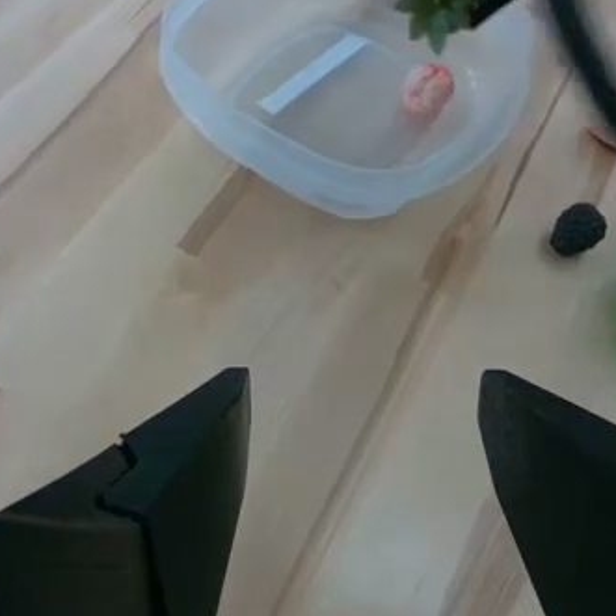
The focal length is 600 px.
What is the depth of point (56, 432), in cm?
24.4
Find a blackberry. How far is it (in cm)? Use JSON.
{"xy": [577, 233], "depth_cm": 29.0}
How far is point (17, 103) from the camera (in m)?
0.318
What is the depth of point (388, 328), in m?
0.276
